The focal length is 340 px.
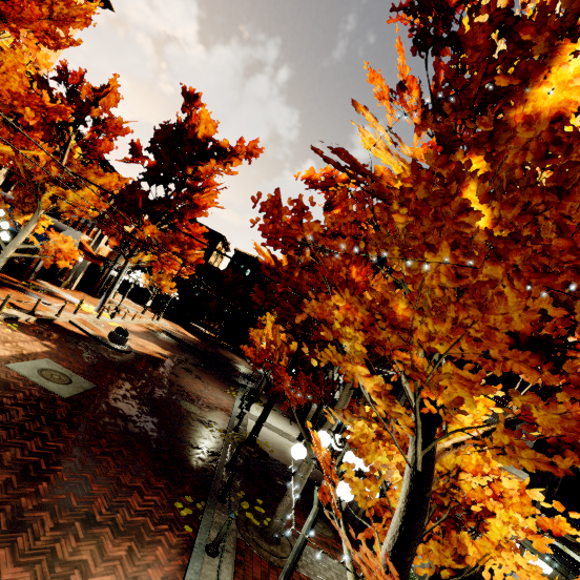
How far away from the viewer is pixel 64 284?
24014 mm

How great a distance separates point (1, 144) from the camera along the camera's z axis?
850 centimetres

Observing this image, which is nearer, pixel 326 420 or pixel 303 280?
pixel 303 280

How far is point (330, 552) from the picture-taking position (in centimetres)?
943

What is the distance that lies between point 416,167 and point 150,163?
26.6 meters

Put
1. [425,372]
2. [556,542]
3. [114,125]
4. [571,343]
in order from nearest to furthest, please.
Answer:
[425,372]
[571,343]
[556,542]
[114,125]

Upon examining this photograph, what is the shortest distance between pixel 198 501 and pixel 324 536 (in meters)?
4.10

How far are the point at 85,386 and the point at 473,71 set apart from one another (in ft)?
42.2

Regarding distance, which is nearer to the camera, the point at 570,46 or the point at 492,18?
the point at 570,46

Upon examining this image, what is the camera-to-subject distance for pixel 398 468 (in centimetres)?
433

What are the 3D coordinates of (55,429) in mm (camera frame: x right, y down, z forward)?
(-5736, 3372, 8032)

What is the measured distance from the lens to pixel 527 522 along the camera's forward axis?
3486 mm

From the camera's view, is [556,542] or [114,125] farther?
[114,125]

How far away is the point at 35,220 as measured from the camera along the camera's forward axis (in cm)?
1314

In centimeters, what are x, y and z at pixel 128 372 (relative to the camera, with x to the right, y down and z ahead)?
(-725, 366, 1484)

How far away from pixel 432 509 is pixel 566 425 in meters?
2.15

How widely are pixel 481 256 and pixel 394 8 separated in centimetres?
392

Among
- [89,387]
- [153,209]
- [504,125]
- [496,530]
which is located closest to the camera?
[504,125]

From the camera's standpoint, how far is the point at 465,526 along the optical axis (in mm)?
4070

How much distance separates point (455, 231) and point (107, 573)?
6967 millimetres

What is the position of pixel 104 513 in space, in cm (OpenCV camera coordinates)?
(-357, 426, 642)

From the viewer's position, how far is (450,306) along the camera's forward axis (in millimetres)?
2535

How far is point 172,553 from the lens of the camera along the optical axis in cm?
645
